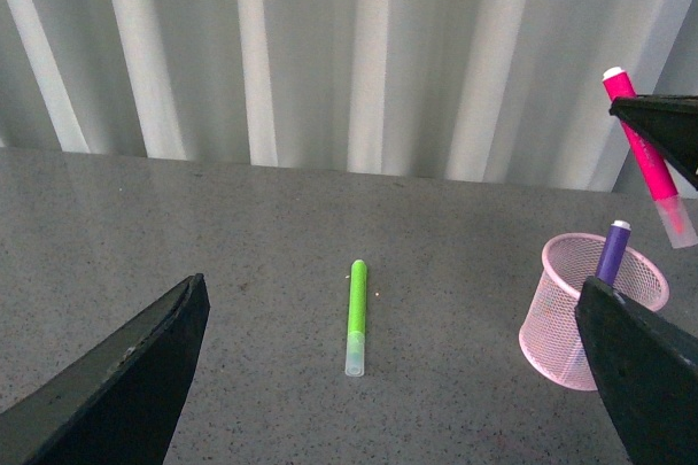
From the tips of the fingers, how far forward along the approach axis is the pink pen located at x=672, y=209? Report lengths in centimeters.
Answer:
Something like 16.0 cm.
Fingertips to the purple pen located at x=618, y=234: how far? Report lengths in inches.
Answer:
The gap is 13.4 in.
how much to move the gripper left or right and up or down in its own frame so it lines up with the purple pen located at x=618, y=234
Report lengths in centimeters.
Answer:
It's 21.1 cm right and 14.0 cm down in the gripper's frame.
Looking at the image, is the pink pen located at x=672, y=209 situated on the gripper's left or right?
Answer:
Right, no doubt.
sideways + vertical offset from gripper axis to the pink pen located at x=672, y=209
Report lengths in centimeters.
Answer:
To center the pink pen located at x=672, y=209 on the tool axis, the gripper moves 19.1 cm right and 7.6 cm down.
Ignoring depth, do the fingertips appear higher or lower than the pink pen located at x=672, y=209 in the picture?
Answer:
The fingertips are lower in the picture.
